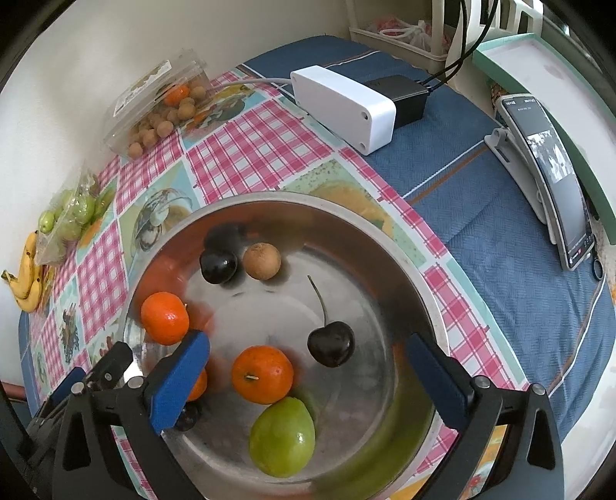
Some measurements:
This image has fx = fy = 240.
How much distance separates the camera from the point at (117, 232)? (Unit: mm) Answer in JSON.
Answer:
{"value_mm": 219}
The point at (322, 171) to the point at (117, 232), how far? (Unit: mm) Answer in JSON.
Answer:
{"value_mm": 250}
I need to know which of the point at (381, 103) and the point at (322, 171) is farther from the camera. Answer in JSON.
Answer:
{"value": "point at (322, 171)"}
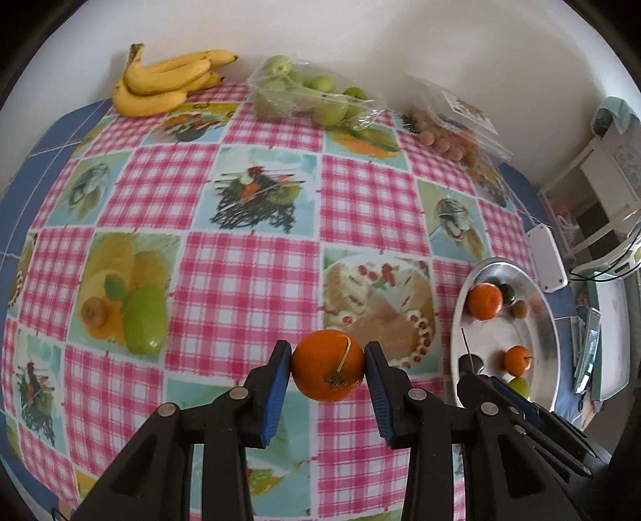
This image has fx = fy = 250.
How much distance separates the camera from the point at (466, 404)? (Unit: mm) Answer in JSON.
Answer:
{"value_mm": 123}
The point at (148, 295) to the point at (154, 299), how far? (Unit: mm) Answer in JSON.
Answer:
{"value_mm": 6}
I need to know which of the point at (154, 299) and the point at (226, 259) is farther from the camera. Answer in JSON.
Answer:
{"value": "point at (226, 259)"}
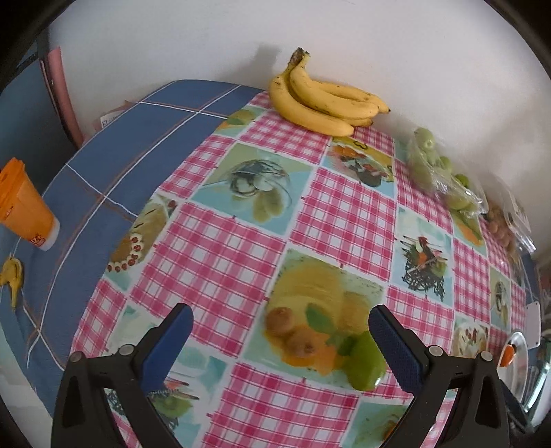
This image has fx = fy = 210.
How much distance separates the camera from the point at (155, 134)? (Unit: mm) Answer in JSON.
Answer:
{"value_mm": 273}
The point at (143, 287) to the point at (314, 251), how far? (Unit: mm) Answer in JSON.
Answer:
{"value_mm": 177}
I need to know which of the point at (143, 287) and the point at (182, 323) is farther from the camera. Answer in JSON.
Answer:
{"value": "point at (143, 287)"}
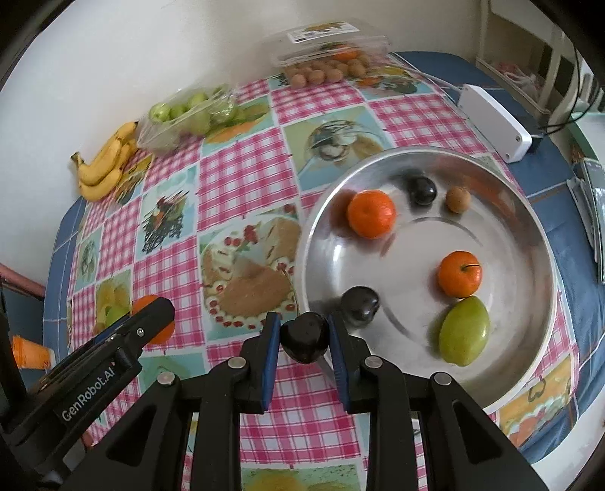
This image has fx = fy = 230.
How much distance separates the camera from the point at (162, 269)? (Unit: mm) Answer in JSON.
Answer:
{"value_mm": 242}
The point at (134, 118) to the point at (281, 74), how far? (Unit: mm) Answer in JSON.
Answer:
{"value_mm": 323}
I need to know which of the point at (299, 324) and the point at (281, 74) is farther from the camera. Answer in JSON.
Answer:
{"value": "point at (281, 74)"}
